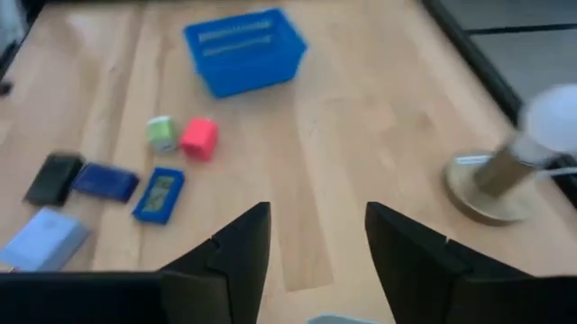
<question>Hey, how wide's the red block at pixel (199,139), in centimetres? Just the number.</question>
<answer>4.0</answer>
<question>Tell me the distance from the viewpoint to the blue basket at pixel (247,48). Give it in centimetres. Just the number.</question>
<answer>46.6</answer>
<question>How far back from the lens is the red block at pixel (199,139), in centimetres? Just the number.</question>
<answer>33.7</answer>
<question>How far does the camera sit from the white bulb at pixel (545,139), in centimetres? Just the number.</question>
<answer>24.6</answer>
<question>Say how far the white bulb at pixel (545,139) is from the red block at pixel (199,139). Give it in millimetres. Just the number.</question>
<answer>334</answer>
